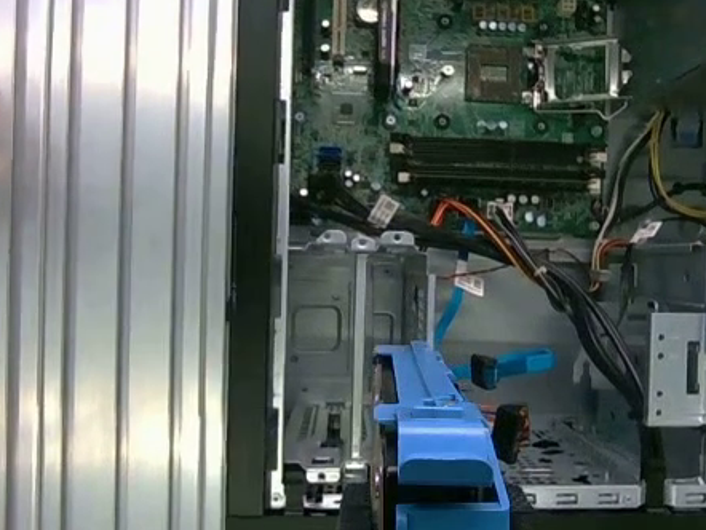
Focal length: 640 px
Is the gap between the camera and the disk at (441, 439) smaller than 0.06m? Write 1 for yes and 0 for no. 0
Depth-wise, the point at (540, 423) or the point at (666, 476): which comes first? The point at (666, 476).
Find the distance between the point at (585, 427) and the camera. 0.477m.
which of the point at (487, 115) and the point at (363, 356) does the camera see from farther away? The point at (487, 115).
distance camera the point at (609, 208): 0.467m.
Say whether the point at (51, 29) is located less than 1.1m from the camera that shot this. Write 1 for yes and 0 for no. 1
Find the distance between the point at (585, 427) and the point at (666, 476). 0.156m.
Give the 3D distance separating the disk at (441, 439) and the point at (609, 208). 0.392m.
